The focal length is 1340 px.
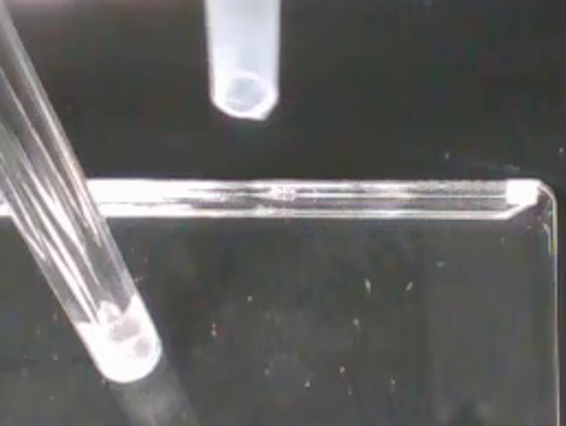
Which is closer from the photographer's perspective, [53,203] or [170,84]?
[53,203]

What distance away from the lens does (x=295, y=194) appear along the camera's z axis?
33.6 cm

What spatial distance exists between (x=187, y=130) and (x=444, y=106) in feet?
0.221

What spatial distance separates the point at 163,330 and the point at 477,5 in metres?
0.125

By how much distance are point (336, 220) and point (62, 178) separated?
9.9 cm

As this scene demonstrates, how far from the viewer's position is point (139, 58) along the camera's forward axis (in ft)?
1.210

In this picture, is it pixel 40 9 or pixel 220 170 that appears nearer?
pixel 220 170

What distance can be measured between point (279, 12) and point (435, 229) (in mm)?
84

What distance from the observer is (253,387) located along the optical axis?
1.010ft

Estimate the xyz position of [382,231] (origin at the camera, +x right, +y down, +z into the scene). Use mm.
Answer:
(24, 5, 326)

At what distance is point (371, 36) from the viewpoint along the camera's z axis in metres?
0.363

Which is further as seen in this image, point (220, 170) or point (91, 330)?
point (220, 170)

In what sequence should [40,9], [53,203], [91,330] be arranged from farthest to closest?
[40,9] > [91,330] > [53,203]

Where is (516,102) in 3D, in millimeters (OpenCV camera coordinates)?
(60, -28, 345)

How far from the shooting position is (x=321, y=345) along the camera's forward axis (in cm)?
31.2

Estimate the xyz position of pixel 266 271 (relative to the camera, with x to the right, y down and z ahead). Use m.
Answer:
(-0.004, 0.014, 0.324)

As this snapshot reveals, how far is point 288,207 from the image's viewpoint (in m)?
0.334

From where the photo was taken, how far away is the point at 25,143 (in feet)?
0.766

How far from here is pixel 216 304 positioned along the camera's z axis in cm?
32.1

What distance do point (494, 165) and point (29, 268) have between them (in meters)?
0.119

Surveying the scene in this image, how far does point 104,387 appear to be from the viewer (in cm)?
31.3

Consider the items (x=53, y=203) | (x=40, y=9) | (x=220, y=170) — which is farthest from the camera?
(x=40, y=9)

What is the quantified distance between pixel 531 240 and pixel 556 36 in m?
0.065
